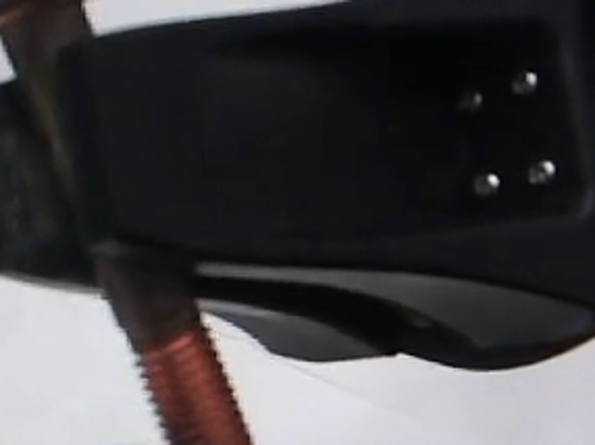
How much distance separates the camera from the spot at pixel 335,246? about 11.2 cm
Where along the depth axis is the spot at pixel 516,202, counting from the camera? about 12.8 cm
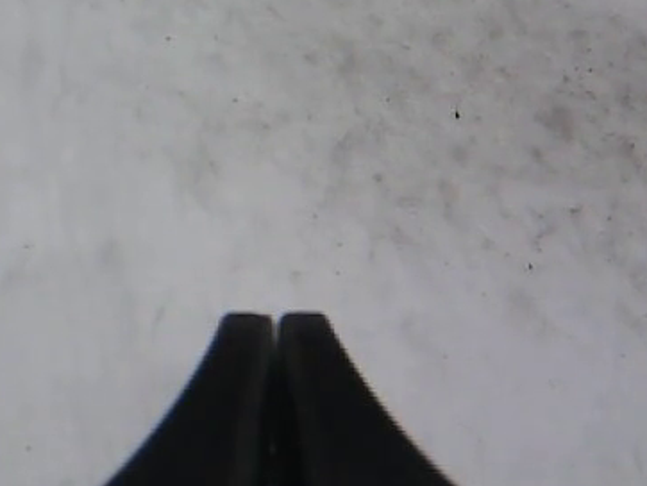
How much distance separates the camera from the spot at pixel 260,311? about 24.7 cm
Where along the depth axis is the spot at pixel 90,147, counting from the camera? about 24.8 cm
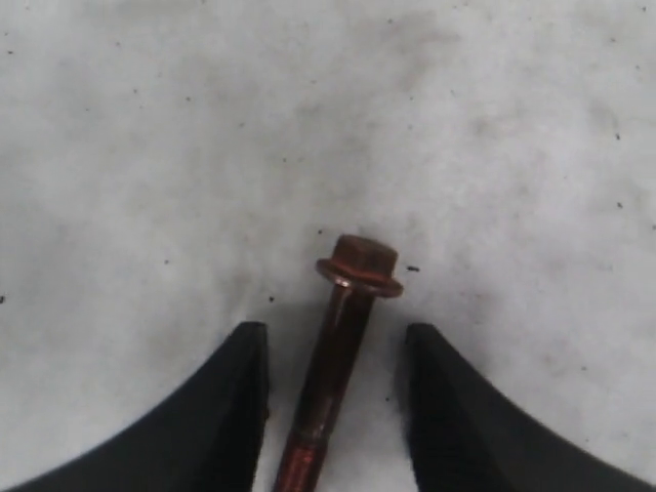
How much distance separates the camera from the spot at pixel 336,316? about 11.3 cm
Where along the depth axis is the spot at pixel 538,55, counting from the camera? about 11.9 cm
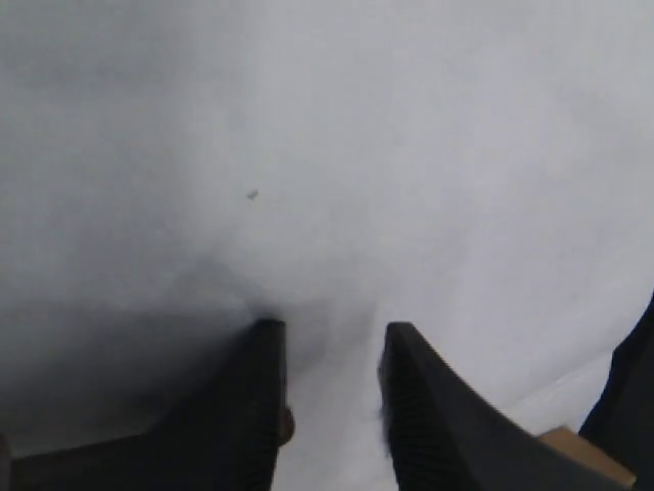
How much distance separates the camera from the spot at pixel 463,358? about 17.8 cm
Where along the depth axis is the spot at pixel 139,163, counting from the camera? about 8.3 cm
